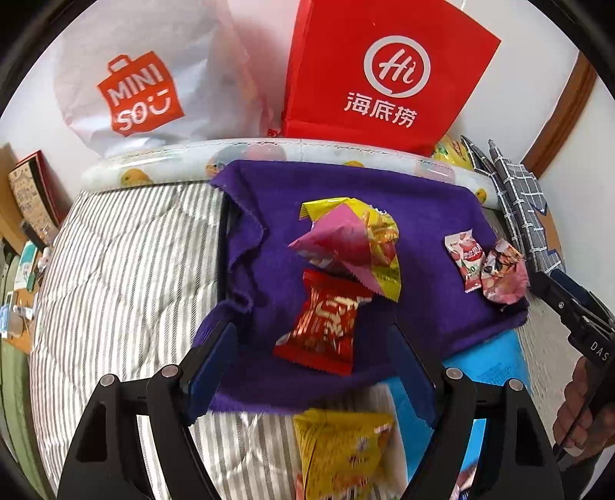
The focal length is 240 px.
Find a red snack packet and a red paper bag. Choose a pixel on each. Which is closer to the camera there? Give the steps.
Red snack packet: pixel (321, 339), depth ≈ 15.4 cm
Red paper bag: pixel (385, 73), depth ≈ 19.9 cm
Compare the depths: 15.4 < 19.9
Answer: red snack packet
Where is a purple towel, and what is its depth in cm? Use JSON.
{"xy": [451, 320], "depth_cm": 20.8}
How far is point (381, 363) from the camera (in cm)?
17.2
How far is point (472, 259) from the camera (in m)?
0.233
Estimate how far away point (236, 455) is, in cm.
11.8
